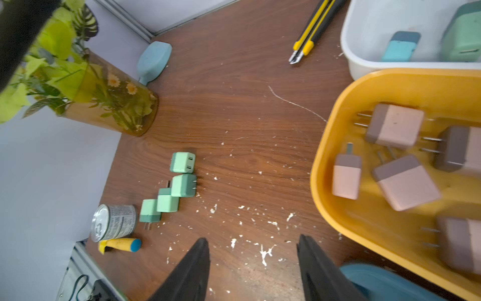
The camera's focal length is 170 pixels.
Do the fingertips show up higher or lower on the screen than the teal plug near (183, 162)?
In the 2D image, the fingertips appear lower than the teal plug near (183, 162).
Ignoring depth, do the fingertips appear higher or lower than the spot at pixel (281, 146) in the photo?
The fingertips are lower in the photo.
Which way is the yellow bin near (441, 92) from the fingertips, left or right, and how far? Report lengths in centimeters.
19.0cm right or so.
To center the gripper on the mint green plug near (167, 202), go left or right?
Left, no doubt.
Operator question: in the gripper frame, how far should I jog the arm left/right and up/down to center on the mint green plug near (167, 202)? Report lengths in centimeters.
You'd move 17.2cm left and 16.3cm down.
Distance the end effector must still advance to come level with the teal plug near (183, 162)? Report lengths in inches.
10.1in in the pointing direction.
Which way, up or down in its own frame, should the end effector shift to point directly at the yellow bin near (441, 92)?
Shift up.
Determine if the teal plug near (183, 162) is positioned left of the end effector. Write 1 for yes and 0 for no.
1
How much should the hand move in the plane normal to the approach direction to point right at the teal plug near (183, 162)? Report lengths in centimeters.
It's 14.4cm left and 9.7cm down in the gripper's frame.
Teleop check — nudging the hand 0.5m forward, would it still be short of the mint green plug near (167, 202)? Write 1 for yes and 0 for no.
0
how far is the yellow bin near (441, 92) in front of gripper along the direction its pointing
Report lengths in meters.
Approximately 0.112m.
